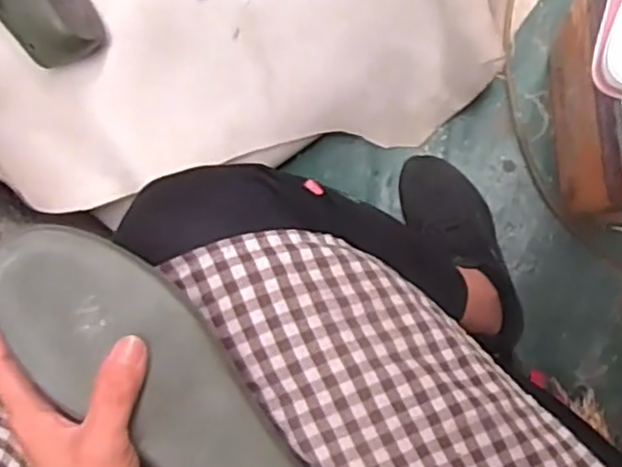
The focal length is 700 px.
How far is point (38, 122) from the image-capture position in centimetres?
82.5

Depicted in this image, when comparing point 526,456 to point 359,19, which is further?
point 359,19

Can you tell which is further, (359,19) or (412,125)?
(412,125)

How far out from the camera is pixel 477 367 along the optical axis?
449mm

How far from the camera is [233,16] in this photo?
778mm

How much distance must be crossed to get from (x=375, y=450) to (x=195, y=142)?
1.643 ft

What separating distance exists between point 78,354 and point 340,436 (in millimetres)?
154

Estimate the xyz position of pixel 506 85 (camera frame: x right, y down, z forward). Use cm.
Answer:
(24.7, -18.7, 85.9)

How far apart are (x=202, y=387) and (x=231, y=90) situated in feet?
1.549

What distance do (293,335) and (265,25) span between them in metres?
0.454

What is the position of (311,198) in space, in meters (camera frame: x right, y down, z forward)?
(0.002, -0.026, 0.527)

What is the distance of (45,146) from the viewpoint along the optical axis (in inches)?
32.23

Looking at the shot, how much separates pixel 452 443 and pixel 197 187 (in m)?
0.242

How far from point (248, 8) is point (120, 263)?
0.447 metres

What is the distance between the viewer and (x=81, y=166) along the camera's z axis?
82.9 cm

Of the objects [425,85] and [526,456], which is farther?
[425,85]

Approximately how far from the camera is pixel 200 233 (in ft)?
1.521

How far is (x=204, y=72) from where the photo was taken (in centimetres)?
79.7

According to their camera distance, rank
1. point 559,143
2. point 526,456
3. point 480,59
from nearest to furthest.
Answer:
point 526,456, point 480,59, point 559,143

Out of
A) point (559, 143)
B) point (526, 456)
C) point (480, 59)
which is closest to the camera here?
point (526, 456)

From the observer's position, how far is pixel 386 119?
0.860 meters

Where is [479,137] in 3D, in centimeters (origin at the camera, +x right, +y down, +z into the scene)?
(21.6, -12.3, 87.5)

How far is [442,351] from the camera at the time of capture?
0.448m
